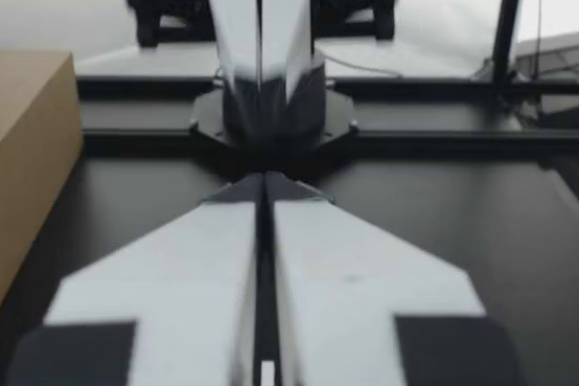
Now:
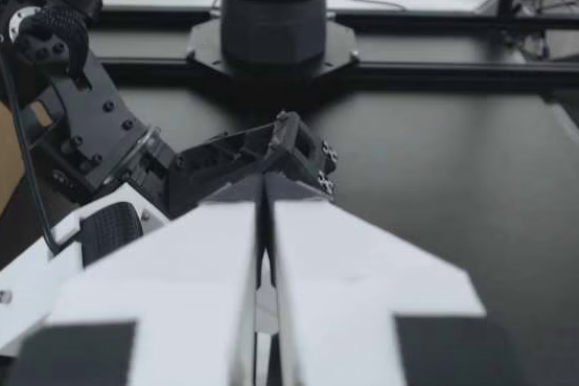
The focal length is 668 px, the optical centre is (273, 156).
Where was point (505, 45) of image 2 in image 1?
[502, 111]
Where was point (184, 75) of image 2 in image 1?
[186, 147]
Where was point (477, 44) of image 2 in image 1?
[474, 111]
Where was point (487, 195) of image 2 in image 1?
[487, 265]
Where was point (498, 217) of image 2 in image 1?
[498, 288]
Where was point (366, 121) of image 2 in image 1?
[366, 191]
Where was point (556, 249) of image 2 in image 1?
[557, 321]
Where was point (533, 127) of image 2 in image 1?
[531, 194]
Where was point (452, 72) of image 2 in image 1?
[449, 140]
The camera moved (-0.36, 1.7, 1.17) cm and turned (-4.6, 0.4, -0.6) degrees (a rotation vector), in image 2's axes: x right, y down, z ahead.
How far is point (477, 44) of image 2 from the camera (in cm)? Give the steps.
In image 1: (474, 111)
Lens distortion: small
With the camera's turn undone = (474, 111) rotated by (4.6, -0.4, 0.6) degrees = (471, 59)
Shift in y = 59 - 44 = 15 px
Pixels from centre = 59 - 156 = -97 px
Depth = (focal length × move down - pixels from centre × move ahead) / shift = (668 × 1.7 - (-97) × 1.17) / 15 = (1135.6 - (-113.49)) / 15 = 1249.09 / 15 = 83.3 cm
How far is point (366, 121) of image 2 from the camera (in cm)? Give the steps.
In image 1: (366, 191)
Lens distortion: small
With the camera's turn undone = (366, 191) rotated by (4.6, -0.4, 0.6) degrees = (361, 138)
Shift in y = 138 - 121 = 17 px
Pixels from centre = 138 - 156 = -18 px
Depth = (focal length × move down - pixels from centre × move ahead) / shift = (668 × 1.7 - (-18) × 1.17) / 17 = (1135.6 - (-21.06)) / 17 = 1156.66 / 17 = 68.0 cm
